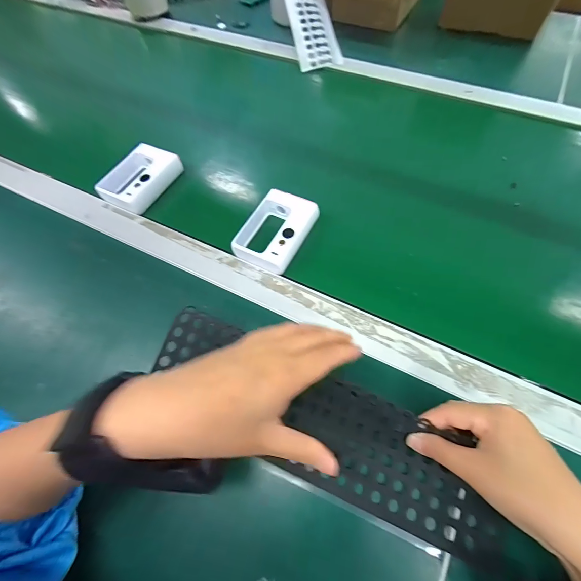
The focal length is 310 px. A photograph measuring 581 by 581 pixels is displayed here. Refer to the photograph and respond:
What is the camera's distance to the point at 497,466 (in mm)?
197

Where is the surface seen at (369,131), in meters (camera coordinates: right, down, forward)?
(0.202, -0.400, 0.778)

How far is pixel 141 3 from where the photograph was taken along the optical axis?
24.08 inches

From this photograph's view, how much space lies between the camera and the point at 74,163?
4.801 feet

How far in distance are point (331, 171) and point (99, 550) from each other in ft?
2.830

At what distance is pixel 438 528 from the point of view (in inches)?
8.91

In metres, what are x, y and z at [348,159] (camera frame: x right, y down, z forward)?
(0.158, -0.349, 0.824)

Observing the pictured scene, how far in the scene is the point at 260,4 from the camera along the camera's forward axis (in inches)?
24.96

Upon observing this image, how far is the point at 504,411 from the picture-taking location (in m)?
0.209

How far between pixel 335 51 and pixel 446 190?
384 mm

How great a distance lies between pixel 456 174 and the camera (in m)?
0.688

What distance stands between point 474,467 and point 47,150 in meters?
1.819

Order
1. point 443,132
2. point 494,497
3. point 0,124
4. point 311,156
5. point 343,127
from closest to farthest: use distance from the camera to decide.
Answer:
point 494,497
point 443,132
point 343,127
point 311,156
point 0,124

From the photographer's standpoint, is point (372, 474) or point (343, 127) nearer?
point (372, 474)

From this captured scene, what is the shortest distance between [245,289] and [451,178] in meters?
0.610

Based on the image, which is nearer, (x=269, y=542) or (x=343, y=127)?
(x=269, y=542)

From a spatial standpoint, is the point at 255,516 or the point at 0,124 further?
the point at 0,124

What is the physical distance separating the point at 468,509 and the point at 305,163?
34.08 inches

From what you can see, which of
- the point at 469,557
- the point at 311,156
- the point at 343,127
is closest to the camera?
the point at 469,557

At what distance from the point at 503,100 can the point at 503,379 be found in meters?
0.426

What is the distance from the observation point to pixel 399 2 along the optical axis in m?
0.514

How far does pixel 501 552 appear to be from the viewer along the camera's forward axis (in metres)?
0.216

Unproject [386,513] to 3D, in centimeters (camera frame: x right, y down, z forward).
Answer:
(7.5, 17.4, 23.5)
